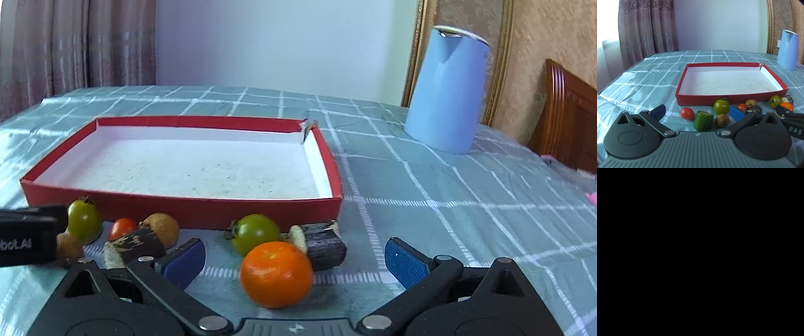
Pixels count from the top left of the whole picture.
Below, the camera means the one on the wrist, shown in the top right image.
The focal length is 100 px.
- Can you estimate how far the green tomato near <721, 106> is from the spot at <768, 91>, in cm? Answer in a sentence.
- Measured in 3D, the distance from the spot at <768, 91> to the green tomato near <721, 106> is 18.5cm.
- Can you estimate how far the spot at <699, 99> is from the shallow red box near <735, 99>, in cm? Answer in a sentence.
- Measured in 3D, the distance from the shallow red box near <735, 99> to the spot at <699, 99> is 8.0cm.
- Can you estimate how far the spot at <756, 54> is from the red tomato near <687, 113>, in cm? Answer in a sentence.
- Measured in 3D, the distance from the red tomato near <687, 113> to the spot at <756, 54> is 67.3cm.
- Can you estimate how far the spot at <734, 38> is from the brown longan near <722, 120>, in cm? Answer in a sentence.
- Measured in 3D, the distance from the brown longan near <722, 120> to the spot at <734, 38> is 115.0cm.
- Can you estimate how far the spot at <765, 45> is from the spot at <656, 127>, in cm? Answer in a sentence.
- Measured in 3D, the distance from the spot at <656, 127> to the spot at <765, 45> is 129.1cm.
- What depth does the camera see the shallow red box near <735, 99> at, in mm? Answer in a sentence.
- Relative to the camera, the shallow red box near <735, 99> sits at a depth of 201mm.
